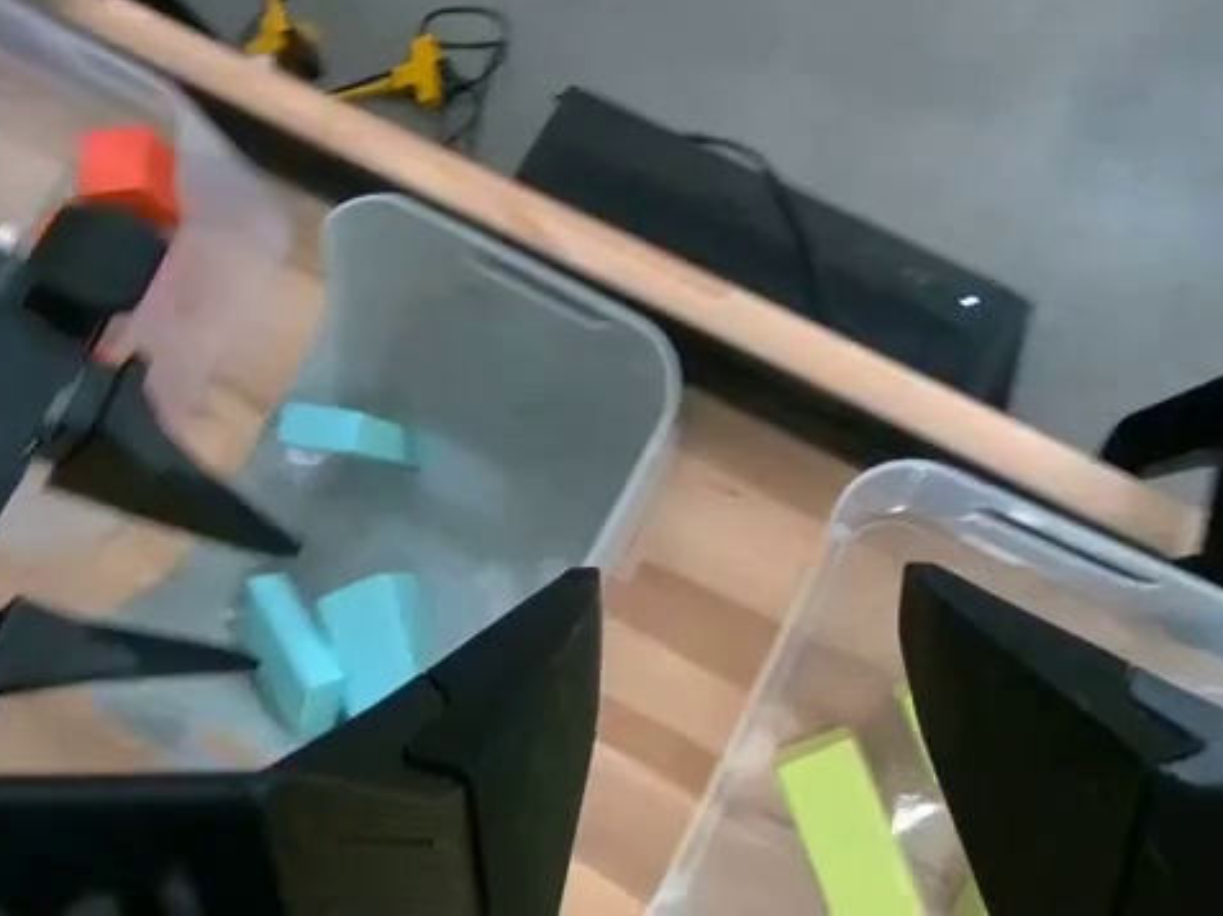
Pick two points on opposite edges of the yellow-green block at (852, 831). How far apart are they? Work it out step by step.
Real size ≈ 3.0 cm
Edge pixels: (805, 851), (886, 818)
Size in pixels = √((886 - 805)² + (851 - 818)²) = 87 px
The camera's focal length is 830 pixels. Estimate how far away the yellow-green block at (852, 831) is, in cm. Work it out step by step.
Depth = focal length × real size / size in pixels = 830 × 3.0 / 87 = 28.6 cm
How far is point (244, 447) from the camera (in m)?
0.364
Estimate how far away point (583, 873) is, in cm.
32.1
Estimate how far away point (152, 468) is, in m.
0.251
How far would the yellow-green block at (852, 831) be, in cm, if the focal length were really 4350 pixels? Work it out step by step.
Depth = focal length × real size / size in pixels = 4350 × 3.0 / 87 = 150.0 cm
